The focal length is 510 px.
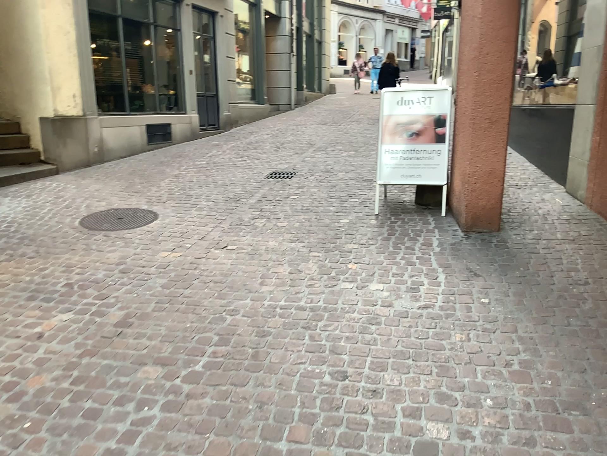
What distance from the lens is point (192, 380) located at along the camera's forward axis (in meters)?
2.40

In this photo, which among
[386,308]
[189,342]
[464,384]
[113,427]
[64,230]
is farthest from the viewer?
[64,230]

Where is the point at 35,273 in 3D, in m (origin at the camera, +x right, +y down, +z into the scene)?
(-1.95, 0.33, 3.75)

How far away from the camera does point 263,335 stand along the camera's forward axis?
2.78 meters

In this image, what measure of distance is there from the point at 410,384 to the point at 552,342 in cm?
84

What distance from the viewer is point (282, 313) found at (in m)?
3.01

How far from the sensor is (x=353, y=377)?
2.35 metres

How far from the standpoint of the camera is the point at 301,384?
2320mm

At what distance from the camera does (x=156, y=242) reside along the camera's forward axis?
4363 mm

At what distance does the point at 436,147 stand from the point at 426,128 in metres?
0.19

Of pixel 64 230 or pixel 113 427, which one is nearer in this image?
pixel 113 427

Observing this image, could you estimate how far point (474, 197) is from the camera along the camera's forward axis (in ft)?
13.2

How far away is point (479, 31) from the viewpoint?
3752 mm

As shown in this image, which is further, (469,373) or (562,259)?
(562,259)

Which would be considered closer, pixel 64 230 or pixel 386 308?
pixel 386 308

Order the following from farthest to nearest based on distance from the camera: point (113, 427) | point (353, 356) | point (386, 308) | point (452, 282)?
1. point (452, 282)
2. point (386, 308)
3. point (353, 356)
4. point (113, 427)

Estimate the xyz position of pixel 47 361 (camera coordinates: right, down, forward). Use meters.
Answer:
(-1.30, 0.69, 2.62)

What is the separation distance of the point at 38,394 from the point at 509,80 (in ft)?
12.2

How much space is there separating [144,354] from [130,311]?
1.83 ft

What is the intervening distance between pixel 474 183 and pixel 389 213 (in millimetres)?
947

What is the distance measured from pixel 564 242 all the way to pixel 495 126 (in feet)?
3.38

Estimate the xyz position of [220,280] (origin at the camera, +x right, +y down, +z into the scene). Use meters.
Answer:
(-0.55, 0.36, 3.55)

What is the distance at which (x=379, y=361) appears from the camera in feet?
8.12
